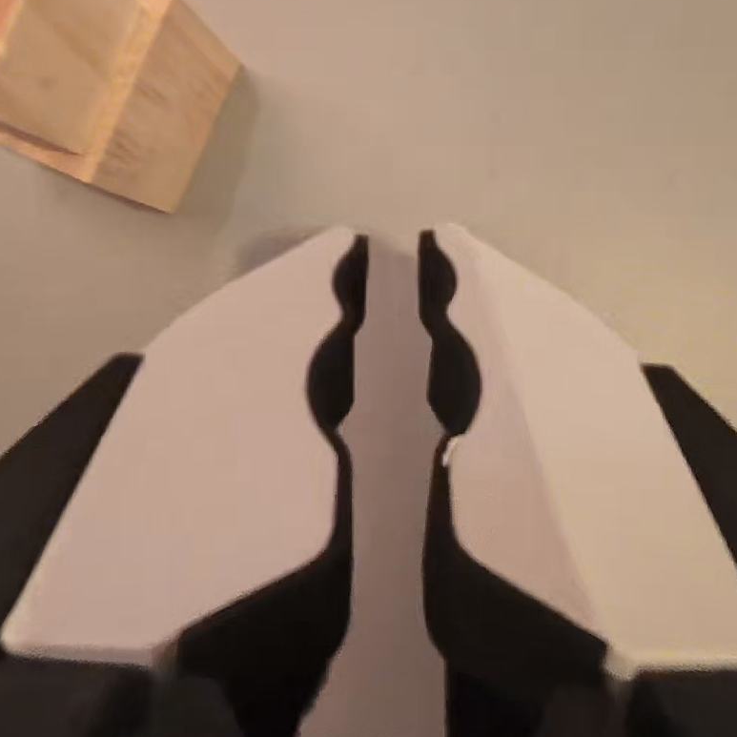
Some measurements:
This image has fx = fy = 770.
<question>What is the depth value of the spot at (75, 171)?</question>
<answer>The depth is 0.181 meters.</answer>
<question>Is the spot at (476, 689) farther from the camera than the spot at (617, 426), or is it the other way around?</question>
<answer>The spot at (476, 689) is more distant.</answer>
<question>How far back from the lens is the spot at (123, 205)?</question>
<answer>The spot at (123, 205) sits about 0.233 meters away.</answer>
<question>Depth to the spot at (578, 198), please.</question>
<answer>Looks like 0.211 meters.</answer>
